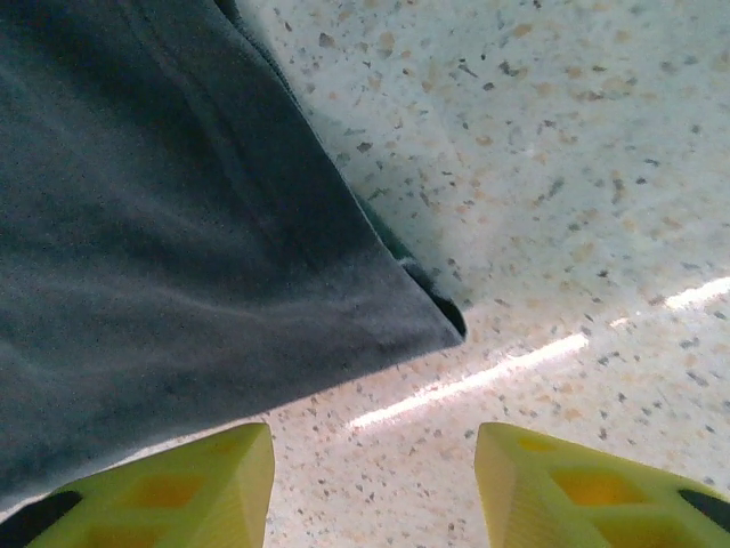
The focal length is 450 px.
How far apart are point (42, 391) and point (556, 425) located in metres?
0.177

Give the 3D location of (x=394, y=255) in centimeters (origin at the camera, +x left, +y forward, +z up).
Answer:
(-0.7, 11.6, 0.6)

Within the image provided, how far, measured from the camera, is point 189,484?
0.224ft

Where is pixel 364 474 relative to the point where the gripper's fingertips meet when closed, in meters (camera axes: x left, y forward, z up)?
(0.002, 0.059, -0.032)

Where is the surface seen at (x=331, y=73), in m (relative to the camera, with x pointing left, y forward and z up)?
(0.008, 0.101, 0.046)

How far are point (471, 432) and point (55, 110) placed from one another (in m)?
0.144

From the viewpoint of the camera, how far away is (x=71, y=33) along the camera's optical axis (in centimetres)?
10.4

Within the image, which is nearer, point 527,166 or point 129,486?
point 129,486

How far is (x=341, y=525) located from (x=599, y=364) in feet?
0.371

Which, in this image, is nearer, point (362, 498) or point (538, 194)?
point (538, 194)

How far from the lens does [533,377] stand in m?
0.119

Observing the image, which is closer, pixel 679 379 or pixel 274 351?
pixel 679 379

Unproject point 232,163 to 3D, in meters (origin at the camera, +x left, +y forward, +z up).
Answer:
(0.034, 0.112, 0.029)

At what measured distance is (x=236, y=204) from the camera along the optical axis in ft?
0.383

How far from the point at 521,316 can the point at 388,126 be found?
0.057m

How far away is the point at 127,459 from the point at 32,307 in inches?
2.81

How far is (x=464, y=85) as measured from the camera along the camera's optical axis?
0.310ft

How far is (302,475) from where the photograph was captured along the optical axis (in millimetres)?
161

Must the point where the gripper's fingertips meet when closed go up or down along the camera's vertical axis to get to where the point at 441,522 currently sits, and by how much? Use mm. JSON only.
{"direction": "down", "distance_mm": 49}

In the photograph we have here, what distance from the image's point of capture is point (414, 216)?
11.0 centimetres

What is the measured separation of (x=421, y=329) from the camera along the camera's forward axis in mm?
121

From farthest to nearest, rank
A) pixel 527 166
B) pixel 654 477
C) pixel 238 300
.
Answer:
1. pixel 238 300
2. pixel 527 166
3. pixel 654 477

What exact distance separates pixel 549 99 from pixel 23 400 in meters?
0.201

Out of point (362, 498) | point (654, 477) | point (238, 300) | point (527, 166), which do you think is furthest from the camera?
point (362, 498)

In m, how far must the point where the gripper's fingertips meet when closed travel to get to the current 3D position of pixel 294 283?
0.048

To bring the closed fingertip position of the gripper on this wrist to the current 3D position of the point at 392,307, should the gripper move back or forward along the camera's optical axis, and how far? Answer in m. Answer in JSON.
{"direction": "forward", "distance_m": 0.025}

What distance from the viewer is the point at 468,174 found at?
0.102 meters
